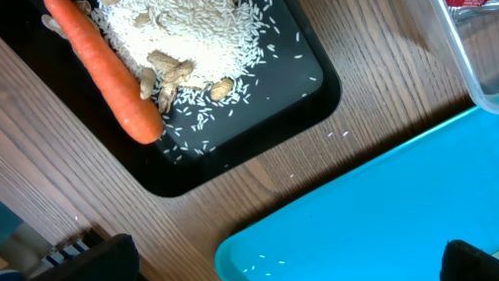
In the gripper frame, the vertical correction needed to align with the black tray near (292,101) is 2 cm down.
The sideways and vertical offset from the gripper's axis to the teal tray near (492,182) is 20 cm to the right and 10 cm down.
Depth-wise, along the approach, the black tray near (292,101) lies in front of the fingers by 19 cm.
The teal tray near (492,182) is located 29 cm from the end effector's fingertips.
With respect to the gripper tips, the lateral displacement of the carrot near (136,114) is 12 cm to the left.
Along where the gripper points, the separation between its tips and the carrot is 17 cm.
